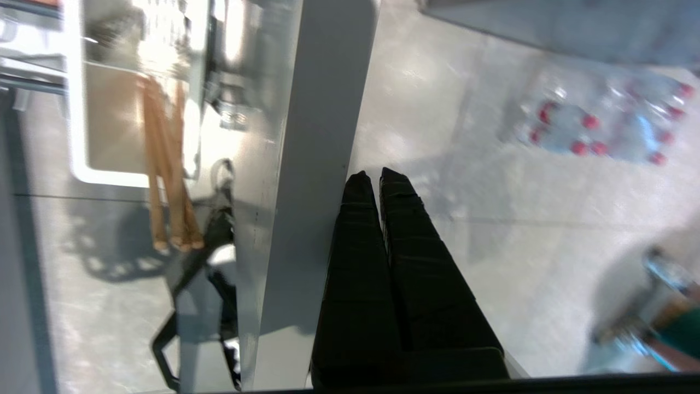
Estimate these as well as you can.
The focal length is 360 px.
**Question:** Could you estimate how far the spot at pixel (x=618, y=129) is from the camera?
**Answer:** The camera is 0.874 meters from the spot at pixel (x=618, y=129).

**Question:** Which of the spot at pixel (x=553, y=346) and the spot at pixel (x=464, y=125) is at the front, depth-wise?
**Answer:** Looks like the spot at pixel (x=464, y=125).

**Question:** How far back from the lens is the spot at pixel (x=69, y=312)?
**Answer:** 0.872 meters from the camera.

**Question:** Can you tell if the spot at pixel (x=552, y=370) is closer to the camera than the spot at pixel (x=503, y=71)?
**Answer:** no

**Question:** How far off is the spot at pixel (x=592, y=357) from the spot at pixel (x=553, y=346)?
**Answer:** Looks like 0.355 meters.

